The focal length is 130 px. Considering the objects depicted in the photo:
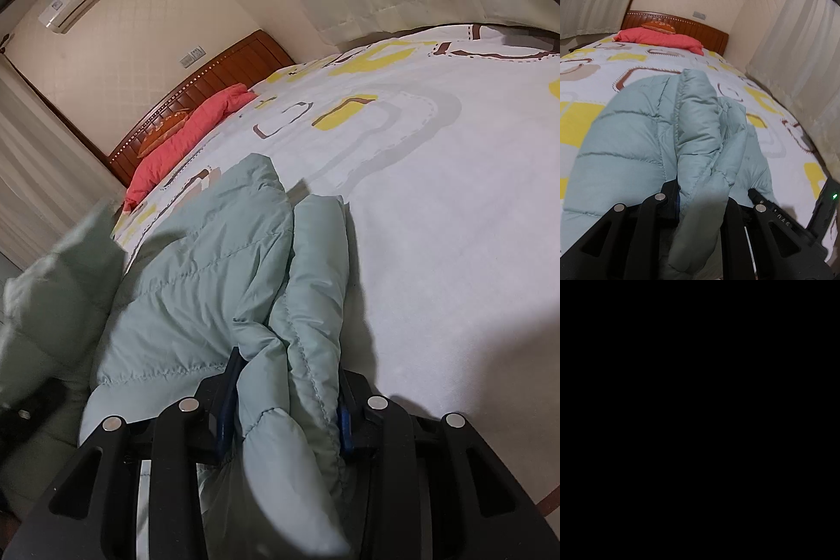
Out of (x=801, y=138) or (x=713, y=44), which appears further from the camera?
(x=713, y=44)

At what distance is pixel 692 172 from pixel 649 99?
4.33 inches

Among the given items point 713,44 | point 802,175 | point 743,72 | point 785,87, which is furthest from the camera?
point 713,44

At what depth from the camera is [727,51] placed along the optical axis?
144.1cm

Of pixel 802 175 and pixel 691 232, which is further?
pixel 802 175

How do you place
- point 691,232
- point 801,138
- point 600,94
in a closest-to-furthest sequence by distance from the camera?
1. point 691,232
2. point 600,94
3. point 801,138

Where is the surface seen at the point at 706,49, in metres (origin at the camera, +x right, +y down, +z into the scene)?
(0.096, -1.160, 1.423)

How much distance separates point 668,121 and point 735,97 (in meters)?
0.443

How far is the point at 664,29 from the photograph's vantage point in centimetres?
92.2

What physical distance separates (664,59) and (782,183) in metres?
0.715

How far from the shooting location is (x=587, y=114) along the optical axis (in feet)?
0.615

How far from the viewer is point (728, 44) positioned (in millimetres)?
1425

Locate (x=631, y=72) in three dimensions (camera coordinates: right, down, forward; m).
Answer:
(-0.231, -0.234, 0.369)

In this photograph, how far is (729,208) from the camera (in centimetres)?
6.7

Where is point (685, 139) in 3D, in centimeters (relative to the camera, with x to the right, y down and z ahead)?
(-1.2, 0.0, 10.9)

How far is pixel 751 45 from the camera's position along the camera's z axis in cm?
100.2

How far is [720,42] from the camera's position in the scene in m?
1.421

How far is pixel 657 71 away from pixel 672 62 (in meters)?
0.211

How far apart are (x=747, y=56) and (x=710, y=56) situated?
0.393 metres

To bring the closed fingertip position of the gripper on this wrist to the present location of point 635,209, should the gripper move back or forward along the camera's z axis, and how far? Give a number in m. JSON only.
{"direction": "back", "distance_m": 0.065}

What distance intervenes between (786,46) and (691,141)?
3.324ft

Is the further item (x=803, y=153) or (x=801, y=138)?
(x=801, y=138)

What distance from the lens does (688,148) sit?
4.10 inches

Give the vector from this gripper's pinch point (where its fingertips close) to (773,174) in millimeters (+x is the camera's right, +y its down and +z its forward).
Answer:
(183, 46, 143)

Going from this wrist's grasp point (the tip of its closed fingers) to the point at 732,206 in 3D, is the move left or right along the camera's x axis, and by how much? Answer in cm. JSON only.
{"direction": "right", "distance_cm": 2.9}

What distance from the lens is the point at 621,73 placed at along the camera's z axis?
342 millimetres

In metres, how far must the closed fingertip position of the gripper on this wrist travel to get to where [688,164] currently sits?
0.039
